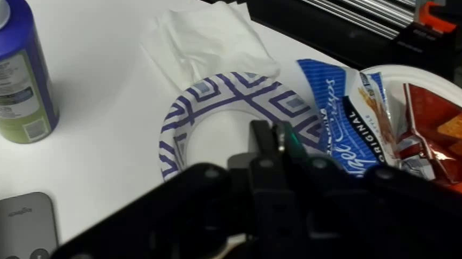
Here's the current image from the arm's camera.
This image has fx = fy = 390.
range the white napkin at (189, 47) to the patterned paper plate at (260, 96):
8.6 cm.
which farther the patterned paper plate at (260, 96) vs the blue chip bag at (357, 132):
The patterned paper plate.
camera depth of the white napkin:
38.8 cm.
